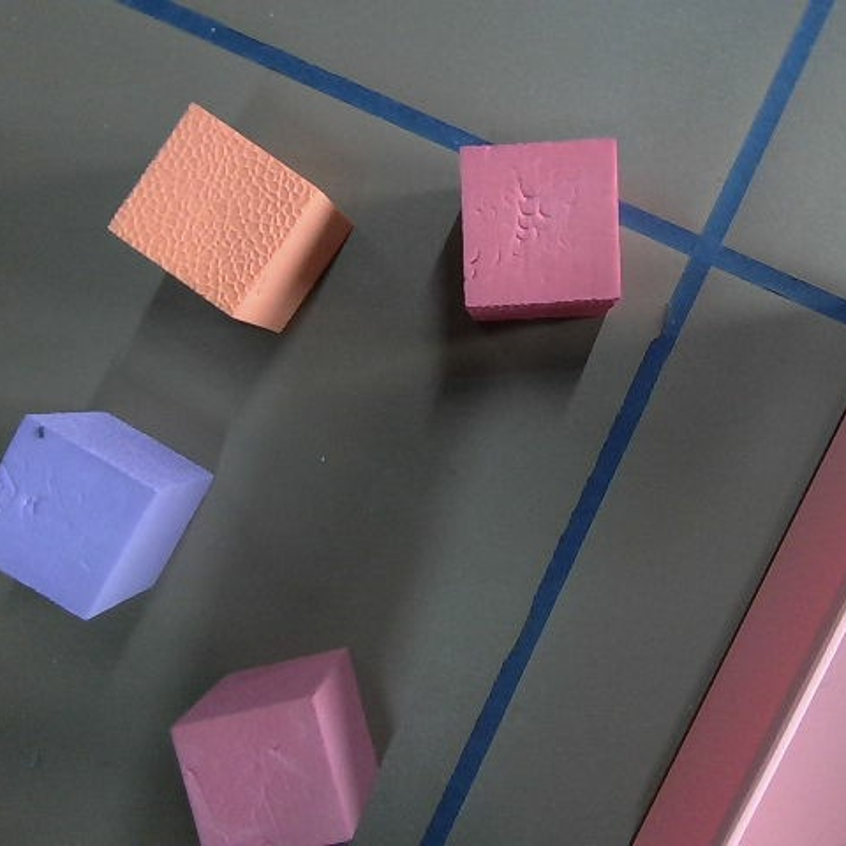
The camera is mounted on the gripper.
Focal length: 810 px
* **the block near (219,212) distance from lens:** 31 cm
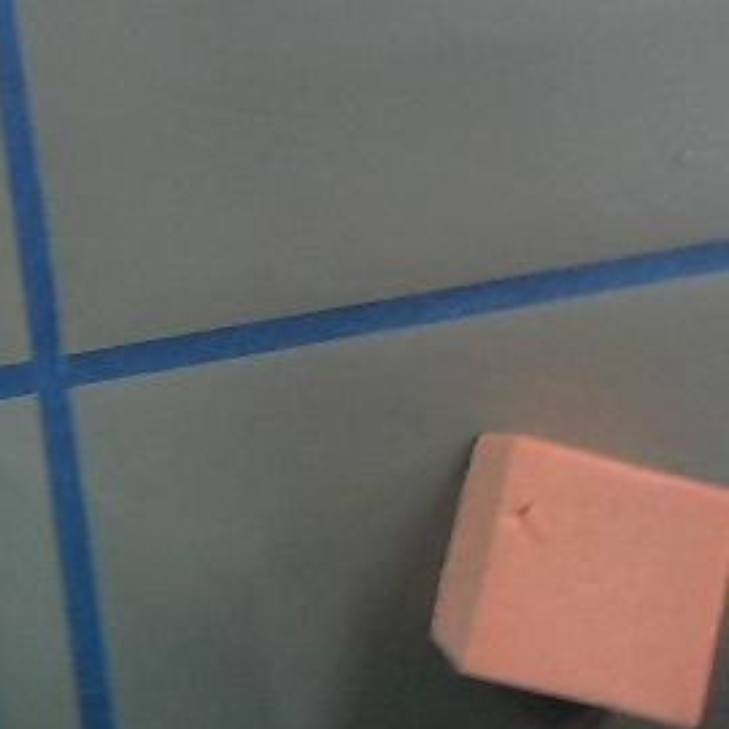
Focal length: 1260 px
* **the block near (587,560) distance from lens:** 29 cm
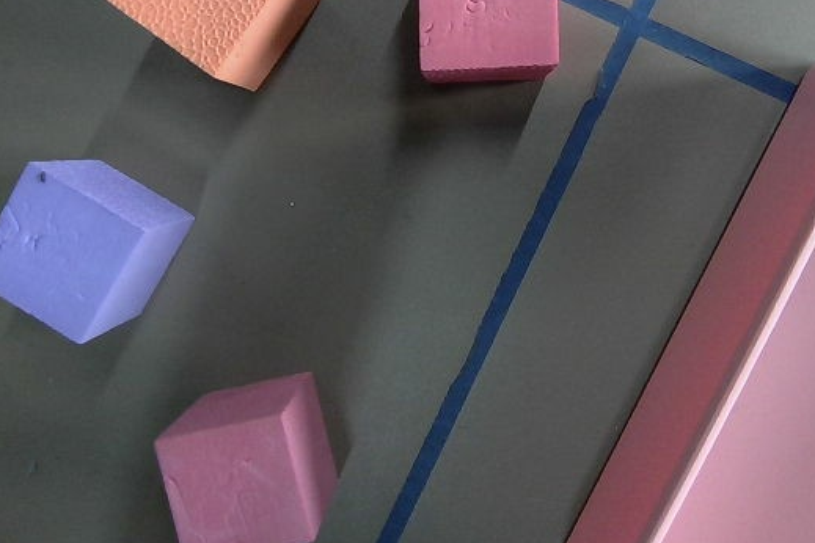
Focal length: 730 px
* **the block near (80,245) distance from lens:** 32 cm
